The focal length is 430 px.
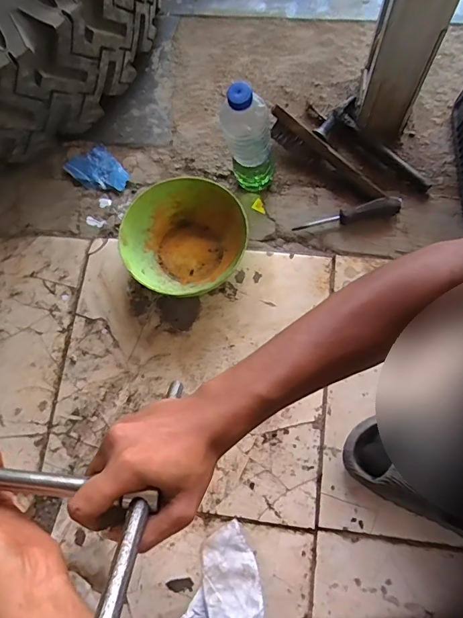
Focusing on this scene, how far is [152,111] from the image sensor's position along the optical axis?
2.614ft

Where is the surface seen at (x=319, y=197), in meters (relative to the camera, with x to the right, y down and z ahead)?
(0.148, -0.189, 0.721)

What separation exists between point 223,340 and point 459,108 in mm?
518

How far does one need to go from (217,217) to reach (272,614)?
57.9 centimetres

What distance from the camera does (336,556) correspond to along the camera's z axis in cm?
57.1

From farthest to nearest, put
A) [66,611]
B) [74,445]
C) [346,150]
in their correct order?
[346,150], [74,445], [66,611]

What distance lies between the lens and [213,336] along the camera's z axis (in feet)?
2.197

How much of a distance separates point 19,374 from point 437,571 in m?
0.660

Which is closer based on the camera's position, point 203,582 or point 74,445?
point 203,582

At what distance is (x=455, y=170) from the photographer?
68.9 cm

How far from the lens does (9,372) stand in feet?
2.231

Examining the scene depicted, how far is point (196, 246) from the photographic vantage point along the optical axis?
716 millimetres

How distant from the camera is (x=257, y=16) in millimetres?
848

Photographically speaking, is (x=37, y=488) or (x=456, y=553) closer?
(x=37, y=488)

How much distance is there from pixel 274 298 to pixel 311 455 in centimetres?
23.9

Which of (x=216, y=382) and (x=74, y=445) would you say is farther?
(x=74, y=445)

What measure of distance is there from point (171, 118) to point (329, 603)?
2.662 ft

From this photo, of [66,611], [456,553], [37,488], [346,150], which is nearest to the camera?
[66,611]

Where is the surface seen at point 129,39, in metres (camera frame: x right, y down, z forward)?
(-0.170, -0.449, 0.714)

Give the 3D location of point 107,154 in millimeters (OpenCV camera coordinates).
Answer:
(-224, -279, 772)

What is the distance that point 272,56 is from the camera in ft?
2.690

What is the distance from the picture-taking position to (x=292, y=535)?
58.5 cm

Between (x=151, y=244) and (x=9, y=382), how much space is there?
12.38 inches
